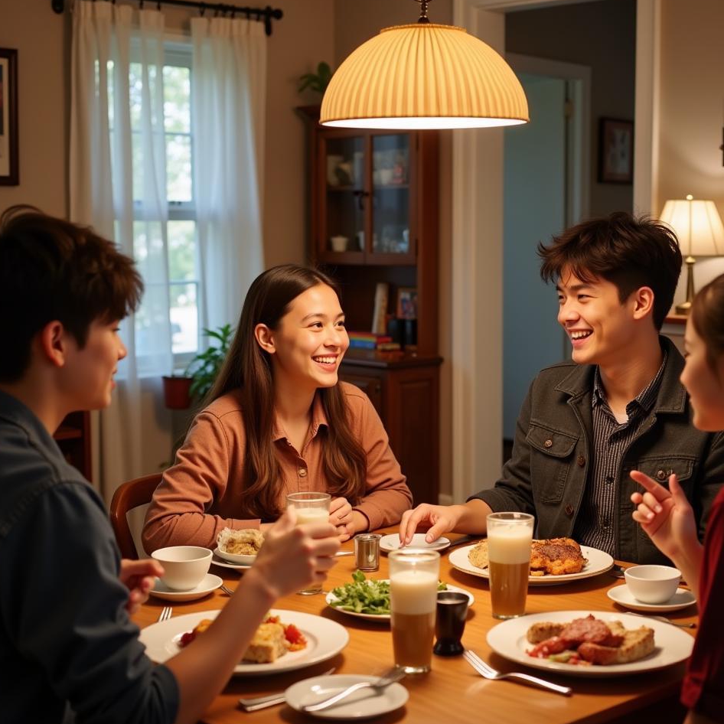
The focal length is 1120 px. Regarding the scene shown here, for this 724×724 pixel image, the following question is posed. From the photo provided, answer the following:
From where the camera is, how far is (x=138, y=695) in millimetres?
1351

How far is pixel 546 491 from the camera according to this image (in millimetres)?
2461

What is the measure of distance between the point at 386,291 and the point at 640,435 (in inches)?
124

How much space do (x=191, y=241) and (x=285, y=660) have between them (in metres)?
3.79

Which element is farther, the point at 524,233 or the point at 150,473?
the point at 524,233

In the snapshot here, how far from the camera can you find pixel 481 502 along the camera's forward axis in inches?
96.4

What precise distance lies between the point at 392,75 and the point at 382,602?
0.95 m

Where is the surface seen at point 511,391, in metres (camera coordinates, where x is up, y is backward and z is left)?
(-0.19, -7.09, -0.95)

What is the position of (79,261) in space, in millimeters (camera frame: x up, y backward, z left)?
(128, -1430, 358)

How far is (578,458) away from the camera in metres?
2.40

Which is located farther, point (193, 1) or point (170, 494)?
point (193, 1)

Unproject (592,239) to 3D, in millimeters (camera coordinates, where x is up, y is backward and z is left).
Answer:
(266, -2430, -499)

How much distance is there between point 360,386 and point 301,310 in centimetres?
246

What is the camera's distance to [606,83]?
21.7 ft

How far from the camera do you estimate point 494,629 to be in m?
1.73

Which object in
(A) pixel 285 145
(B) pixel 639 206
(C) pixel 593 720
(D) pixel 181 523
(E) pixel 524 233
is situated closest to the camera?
(C) pixel 593 720

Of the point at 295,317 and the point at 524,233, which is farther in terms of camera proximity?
the point at 524,233

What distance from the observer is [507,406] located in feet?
23.3

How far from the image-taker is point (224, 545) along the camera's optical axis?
2.17 meters

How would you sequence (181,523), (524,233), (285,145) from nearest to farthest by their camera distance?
1. (181,523)
2. (285,145)
3. (524,233)

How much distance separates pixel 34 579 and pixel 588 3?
5.85m

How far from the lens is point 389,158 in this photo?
17.2ft

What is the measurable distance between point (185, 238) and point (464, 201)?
130cm
